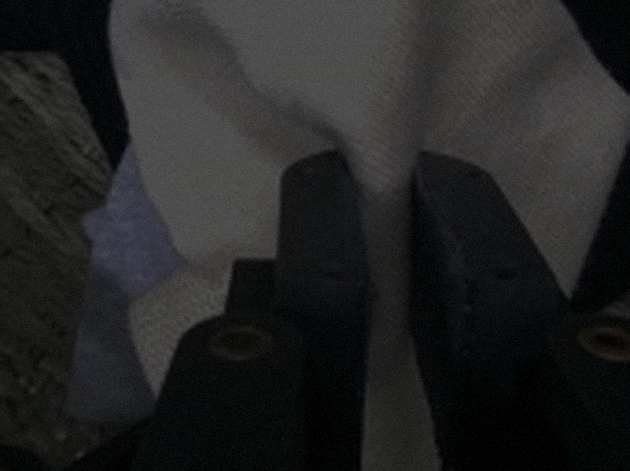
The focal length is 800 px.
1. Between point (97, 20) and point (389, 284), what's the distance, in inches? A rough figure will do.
~5 inches
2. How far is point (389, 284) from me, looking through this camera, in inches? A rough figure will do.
~4 inches
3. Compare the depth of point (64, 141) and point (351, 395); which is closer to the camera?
Point (351, 395)
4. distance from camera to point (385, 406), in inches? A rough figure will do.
~4 inches
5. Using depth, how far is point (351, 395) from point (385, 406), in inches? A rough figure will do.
~1 inch
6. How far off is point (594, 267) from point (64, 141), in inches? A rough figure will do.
~5 inches
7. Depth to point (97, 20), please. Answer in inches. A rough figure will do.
~7 inches
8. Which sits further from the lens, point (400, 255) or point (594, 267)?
Point (594, 267)
